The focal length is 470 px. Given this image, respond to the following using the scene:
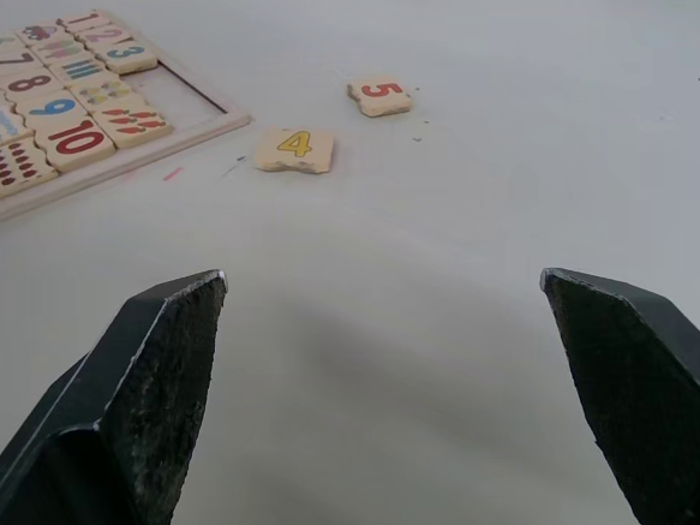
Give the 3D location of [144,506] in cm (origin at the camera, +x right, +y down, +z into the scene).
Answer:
(-2.8, 3.3, 6.3)

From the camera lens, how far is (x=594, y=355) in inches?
3.26

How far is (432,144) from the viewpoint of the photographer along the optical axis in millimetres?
225

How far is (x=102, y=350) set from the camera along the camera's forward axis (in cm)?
6.4

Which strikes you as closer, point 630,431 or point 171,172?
point 630,431

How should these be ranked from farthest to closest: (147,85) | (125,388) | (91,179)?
(147,85), (91,179), (125,388)

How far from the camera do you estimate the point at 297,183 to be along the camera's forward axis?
0.668 feet

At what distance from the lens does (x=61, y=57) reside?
279 mm

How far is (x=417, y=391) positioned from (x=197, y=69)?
0.24 meters

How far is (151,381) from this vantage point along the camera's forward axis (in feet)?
0.22

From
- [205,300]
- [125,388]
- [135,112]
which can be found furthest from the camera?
[135,112]

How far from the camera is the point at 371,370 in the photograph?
13.6cm

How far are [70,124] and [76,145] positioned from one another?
2.3 cm

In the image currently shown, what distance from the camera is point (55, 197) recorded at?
7.62 inches

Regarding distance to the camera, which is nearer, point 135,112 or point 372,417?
point 372,417

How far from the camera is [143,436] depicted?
0.06 m

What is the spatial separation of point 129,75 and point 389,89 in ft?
0.50

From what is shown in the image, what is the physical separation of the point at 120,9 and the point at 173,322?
1.203 ft

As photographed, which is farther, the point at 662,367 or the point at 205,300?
the point at 205,300

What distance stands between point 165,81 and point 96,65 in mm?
46

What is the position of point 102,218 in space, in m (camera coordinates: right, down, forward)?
(-0.099, -0.018, 0.186)

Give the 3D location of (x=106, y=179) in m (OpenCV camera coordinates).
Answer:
(-0.107, -0.036, 0.204)

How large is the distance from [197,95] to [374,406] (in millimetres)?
203
